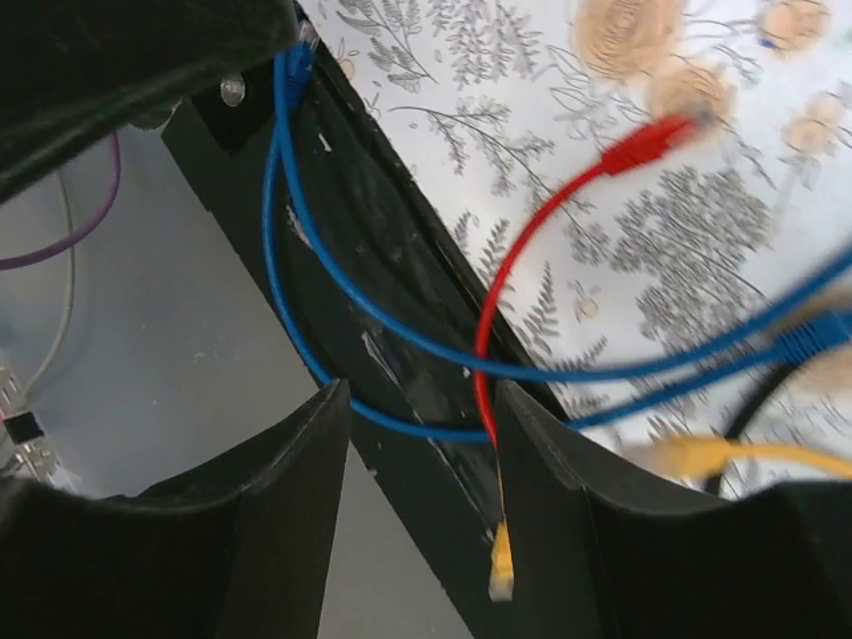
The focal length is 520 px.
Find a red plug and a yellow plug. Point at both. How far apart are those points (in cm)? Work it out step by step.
Red plug: at (652, 140), depth ≈ 20.9 cm
Yellow plug: at (501, 585), depth ≈ 29.3 cm
Difference in the image plane ≈ 22.6 cm
Depth difference = 29.3 - 20.9 = 8.4 cm
Distance = sqrt(difference in the image plane^2 + depth difference^2) = sqrt(22.6^2 + 8.4^2) = 24.1 cm
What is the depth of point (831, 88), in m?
0.181
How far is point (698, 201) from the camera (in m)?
0.208
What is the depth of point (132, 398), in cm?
43.8
